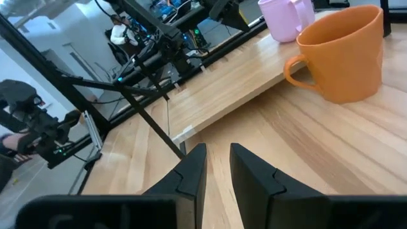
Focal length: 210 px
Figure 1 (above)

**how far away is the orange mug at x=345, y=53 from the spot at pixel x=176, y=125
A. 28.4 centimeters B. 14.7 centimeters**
A. 28.4 centimeters

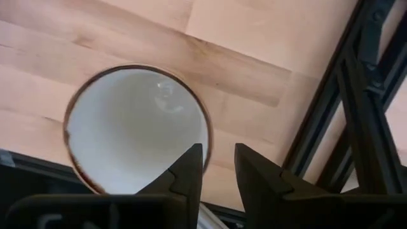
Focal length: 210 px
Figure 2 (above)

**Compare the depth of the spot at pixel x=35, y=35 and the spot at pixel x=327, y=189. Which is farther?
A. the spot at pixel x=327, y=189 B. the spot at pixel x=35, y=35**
A. the spot at pixel x=327, y=189

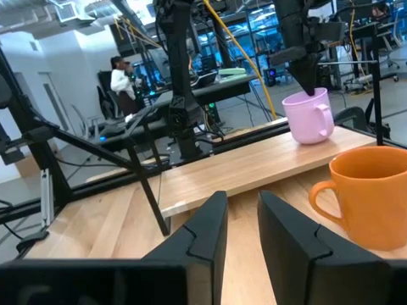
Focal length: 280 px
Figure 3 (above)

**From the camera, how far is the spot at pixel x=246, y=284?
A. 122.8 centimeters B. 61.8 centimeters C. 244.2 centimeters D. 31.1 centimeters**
D. 31.1 centimeters

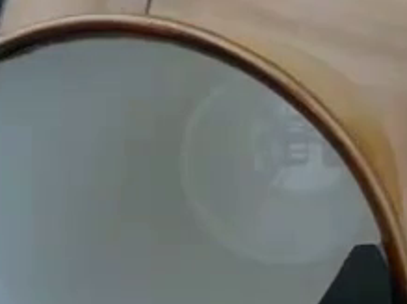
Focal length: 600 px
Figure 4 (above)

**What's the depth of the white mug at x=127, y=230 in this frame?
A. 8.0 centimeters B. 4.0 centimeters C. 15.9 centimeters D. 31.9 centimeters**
C. 15.9 centimeters

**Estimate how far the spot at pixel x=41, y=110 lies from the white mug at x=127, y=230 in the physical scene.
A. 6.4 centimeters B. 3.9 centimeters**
B. 3.9 centimeters

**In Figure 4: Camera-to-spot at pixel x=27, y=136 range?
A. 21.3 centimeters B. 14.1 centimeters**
B. 14.1 centimeters

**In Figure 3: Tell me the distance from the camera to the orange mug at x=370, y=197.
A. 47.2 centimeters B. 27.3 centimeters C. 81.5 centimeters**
B. 27.3 centimeters

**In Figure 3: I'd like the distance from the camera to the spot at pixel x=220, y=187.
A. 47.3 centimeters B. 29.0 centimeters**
A. 47.3 centimeters

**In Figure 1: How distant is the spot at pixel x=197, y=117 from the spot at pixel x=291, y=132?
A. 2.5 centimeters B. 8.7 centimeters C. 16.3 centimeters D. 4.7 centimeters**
C. 16.3 centimeters

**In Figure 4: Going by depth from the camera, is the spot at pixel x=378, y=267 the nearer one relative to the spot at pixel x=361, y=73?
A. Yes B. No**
A. Yes

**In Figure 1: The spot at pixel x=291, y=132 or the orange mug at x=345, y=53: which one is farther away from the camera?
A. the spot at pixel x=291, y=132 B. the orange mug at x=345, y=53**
A. the spot at pixel x=291, y=132

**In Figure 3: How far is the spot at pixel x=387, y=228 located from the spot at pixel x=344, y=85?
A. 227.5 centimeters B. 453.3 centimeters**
B. 453.3 centimeters

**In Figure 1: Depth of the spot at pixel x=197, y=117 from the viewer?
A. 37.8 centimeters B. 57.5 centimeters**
A. 37.8 centimeters

